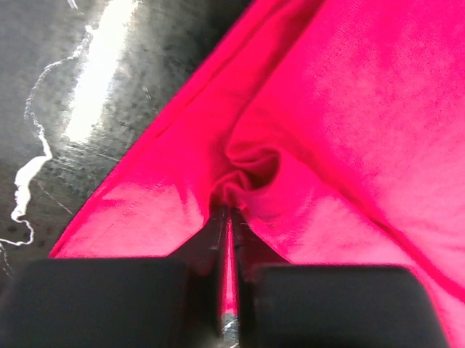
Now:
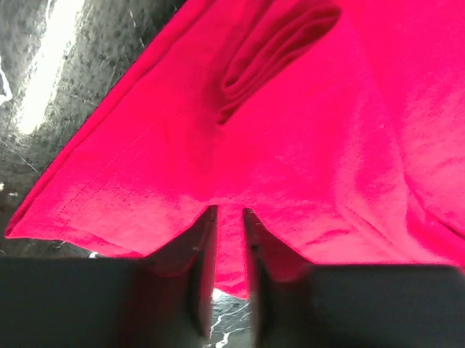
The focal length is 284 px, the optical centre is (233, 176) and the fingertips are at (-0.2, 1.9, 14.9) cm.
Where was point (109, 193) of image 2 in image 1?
[131, 231]
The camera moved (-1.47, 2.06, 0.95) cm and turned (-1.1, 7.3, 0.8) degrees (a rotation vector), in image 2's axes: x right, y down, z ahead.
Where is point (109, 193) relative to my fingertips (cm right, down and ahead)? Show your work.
Match in image 1: (131, 231)
Lens distortion: small
Corrected for the turn = (131, 231) rotated by (1.1, -7.3, -0.8) degrees = (89, 230)
Parallax in y = 230 - 193 = 37 px
Pixels from centre = 230 - 176 = 54 px
Depth = (focal length × move down - pixels from centre × move ahead) / parallax = (284 × 2.06 - 54 × 0.95) / 37 = (585.04 - 51.3) / 37 = 533.74 / 37 = 14.4 cm
Right of the camera = (x - centre x) × depth / focal length = (109 - 233) × 14.4 / 284 = -6.3 cm
Down from the camera = (y - centre y) × depth / focal length = (193 - 176) × 14.4 / 284 = 0.9 cm
From the fingertips = (right, down, depth) - fingertips = (-6.3, 0.9, 14.4) - (-0.2, 1.9, 14.9) = (-6.1, -1.0, -0.5) cm
Between the fingers? no
